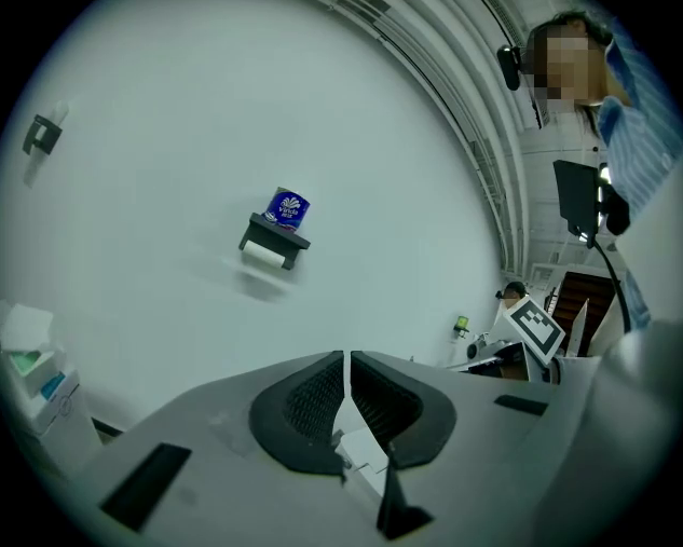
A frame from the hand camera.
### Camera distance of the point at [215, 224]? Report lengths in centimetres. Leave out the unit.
38.4

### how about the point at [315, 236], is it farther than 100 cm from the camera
no

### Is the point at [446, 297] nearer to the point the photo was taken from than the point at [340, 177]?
no

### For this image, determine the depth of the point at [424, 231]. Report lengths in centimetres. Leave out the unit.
86.2

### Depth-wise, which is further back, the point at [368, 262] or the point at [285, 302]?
point at [368, 262]

